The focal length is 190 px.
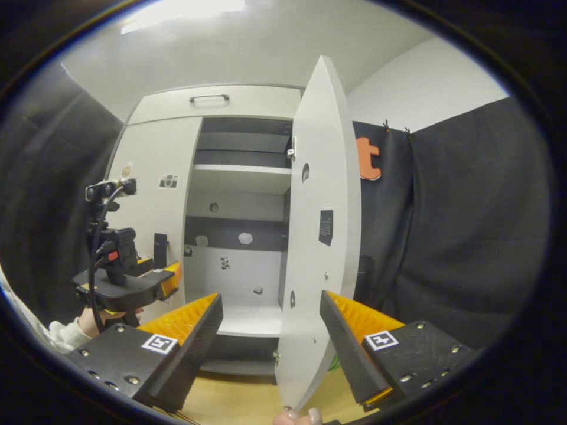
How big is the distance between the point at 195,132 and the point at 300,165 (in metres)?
0.270

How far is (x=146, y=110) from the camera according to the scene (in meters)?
0.364

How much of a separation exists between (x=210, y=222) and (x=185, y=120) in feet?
1.323

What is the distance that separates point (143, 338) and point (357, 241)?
0.155 meters

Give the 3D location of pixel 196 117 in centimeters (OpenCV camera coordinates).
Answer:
(-21.1, -27.1, 38.0)

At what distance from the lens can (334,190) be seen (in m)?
0.164

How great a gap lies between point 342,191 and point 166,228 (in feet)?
1.162

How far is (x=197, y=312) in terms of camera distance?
4.02 inches

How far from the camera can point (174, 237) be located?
1.113ft

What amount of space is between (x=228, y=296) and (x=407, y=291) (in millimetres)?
810

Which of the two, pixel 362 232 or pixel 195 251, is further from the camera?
pixel 362 232

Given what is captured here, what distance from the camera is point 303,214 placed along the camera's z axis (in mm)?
274

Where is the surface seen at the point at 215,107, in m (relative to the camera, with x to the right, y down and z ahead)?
(-0.166, -0.309, 0.392)

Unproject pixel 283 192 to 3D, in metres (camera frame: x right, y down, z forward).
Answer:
(0.002, -0.077, 0.626)

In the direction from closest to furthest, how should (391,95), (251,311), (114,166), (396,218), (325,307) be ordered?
(325,307) < (114,166) < (251,311) < (396,218) < (391,95)

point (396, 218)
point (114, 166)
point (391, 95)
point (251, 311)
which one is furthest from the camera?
point (391, 95)

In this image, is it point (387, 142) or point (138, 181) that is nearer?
point (138, 181)

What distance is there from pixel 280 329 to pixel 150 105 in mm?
766

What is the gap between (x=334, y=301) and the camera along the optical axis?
122mm

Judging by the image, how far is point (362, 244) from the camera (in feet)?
2.543

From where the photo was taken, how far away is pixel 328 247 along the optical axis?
0.170 m

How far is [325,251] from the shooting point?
17.7cm
